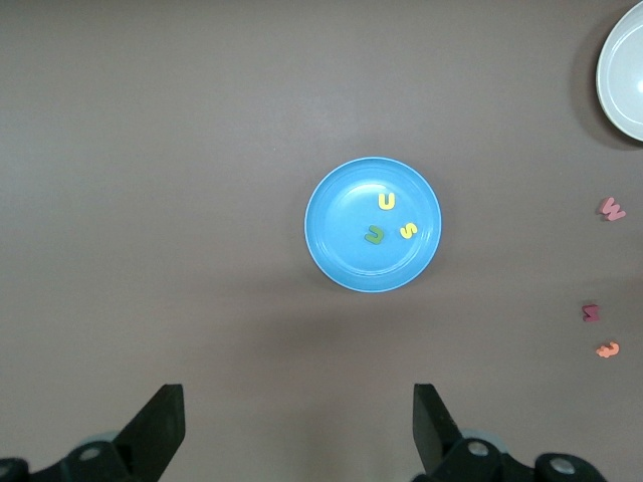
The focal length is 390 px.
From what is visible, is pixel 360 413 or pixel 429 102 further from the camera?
pixel 360 413

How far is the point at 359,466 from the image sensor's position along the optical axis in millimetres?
651

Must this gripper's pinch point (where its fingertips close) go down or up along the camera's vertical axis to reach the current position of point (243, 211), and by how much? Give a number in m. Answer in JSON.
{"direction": "up", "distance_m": 0.114}

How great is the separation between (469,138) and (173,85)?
43.9cm

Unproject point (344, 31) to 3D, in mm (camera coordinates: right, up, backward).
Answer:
(28, 303, -547)

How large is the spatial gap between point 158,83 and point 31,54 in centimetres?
18.8

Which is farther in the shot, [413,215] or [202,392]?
[202,392]

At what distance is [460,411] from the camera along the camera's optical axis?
0.63m

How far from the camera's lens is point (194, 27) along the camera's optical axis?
1.808ft

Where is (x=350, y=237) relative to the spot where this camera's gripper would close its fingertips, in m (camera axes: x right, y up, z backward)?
(0.048, 0.074, -0.420)

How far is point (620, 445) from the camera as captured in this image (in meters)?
0.63

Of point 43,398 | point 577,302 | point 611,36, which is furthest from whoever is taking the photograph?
point 43,398

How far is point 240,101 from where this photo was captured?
56.5cm

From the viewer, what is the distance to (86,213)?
1.958ft

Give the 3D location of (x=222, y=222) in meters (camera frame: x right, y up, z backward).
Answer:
(-0.156, 0.035, -0.594)

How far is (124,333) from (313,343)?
30.8cm

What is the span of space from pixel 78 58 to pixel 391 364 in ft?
2.16

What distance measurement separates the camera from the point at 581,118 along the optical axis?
55.7 centimetres

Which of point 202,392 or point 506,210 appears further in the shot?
point 202,392

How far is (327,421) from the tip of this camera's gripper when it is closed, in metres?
0.53

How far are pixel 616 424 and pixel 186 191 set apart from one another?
0.78m

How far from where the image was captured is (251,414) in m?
0.64

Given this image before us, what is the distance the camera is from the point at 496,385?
62.3 centimetres

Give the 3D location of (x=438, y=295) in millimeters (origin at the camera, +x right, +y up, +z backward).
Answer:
(177, -78, -603)

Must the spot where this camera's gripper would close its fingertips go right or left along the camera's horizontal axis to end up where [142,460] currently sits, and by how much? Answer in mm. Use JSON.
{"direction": "left", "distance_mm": 45}

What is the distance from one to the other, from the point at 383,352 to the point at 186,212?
37.7 cm

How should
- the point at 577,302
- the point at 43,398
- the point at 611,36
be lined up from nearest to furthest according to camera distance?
the point at 611,36
the point at 577,302
the point at 43,398
